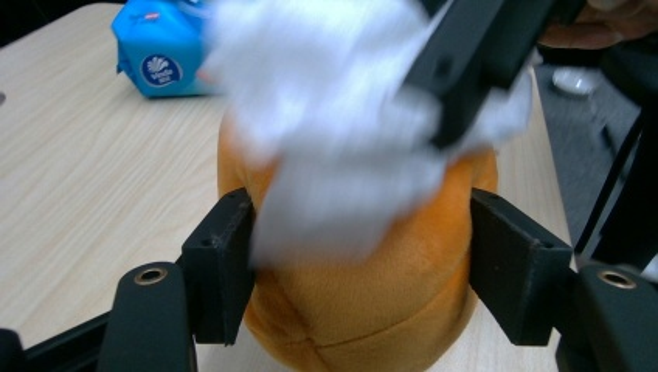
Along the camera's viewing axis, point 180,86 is 30.2 centimeters out.
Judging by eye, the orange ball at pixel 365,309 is 7.7 centimeters from the camera.
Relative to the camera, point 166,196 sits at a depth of 23.9 centimeters.
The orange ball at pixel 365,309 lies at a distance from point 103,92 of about 36.4 centimeters.
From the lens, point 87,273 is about 20.1 centimeters away.
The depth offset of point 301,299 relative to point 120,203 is -15.6 centimeters.
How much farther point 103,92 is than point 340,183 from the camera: 26.2 centimeters.
